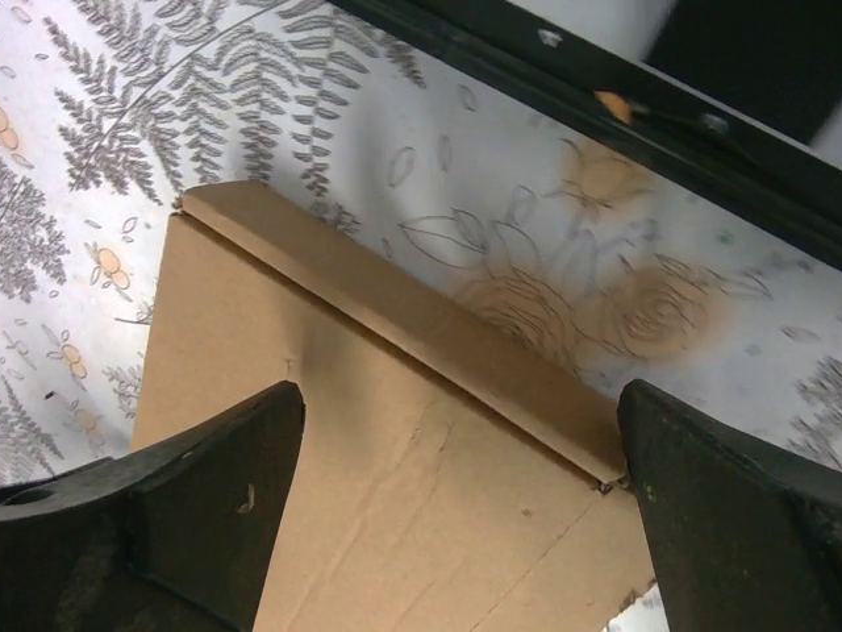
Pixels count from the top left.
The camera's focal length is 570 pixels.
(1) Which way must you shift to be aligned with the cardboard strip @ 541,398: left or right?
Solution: right
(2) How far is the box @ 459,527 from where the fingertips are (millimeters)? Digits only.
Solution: 38
